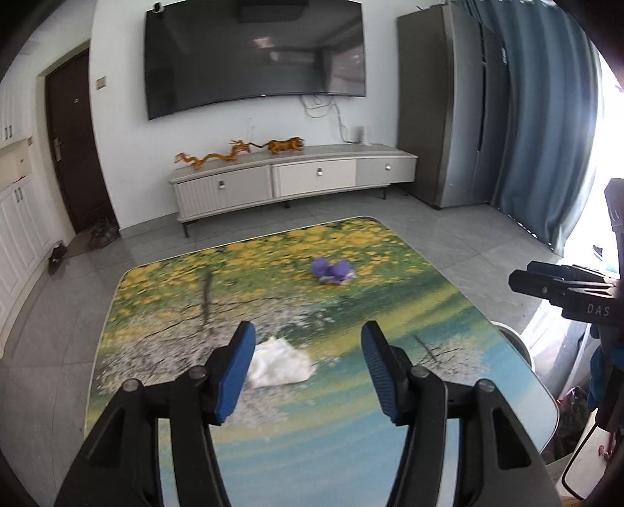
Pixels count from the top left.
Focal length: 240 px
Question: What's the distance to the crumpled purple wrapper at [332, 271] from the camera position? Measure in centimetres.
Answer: It's roughly 35.0 centimetres from the lens.

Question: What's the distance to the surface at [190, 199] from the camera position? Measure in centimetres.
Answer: It's roughly 128.4 centimetres from the lens.

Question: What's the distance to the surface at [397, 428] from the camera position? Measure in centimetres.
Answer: It's roughly 18.7 centimetres from the lens.

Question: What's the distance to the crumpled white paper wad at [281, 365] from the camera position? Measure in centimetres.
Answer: It's roughly 24.9 centimetres from the lens.

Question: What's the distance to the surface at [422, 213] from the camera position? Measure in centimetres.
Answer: It's roughly 161.5 centimetres from the lens.

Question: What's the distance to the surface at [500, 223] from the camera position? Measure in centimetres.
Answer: It's roughly 152.9 centimetres from the lens.

